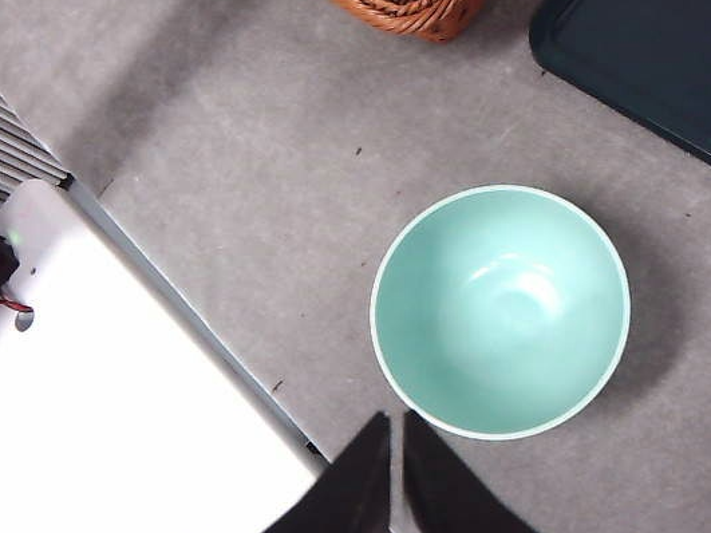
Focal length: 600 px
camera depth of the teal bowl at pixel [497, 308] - 329 mm
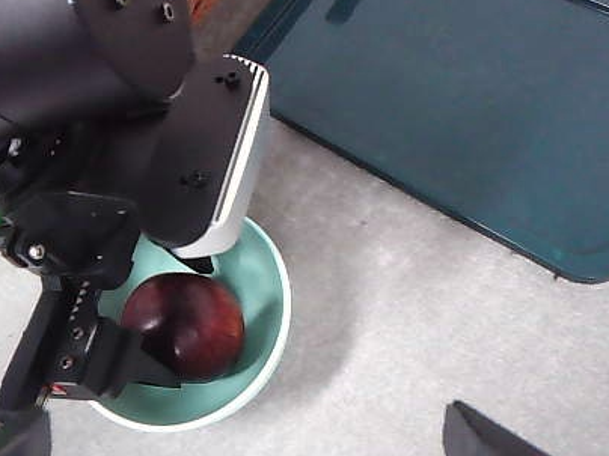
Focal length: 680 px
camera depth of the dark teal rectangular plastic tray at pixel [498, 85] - 409 mm
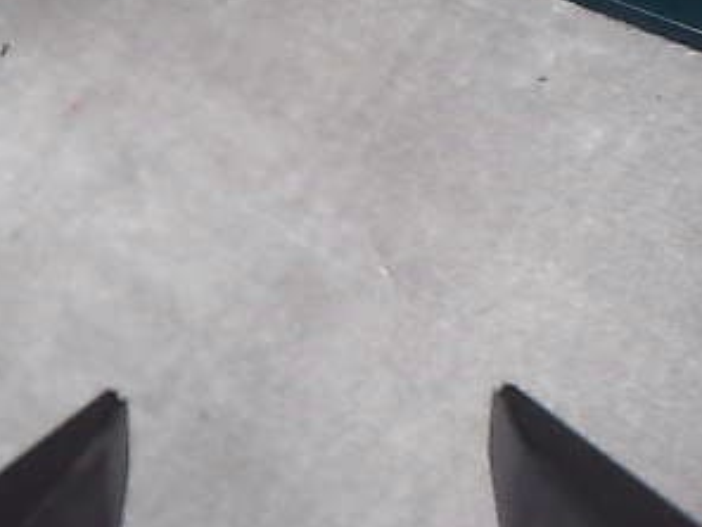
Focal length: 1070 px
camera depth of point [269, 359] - 316 mm
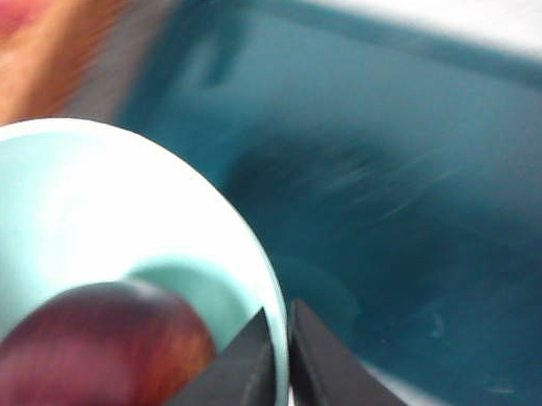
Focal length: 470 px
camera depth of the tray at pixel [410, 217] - 219 mm
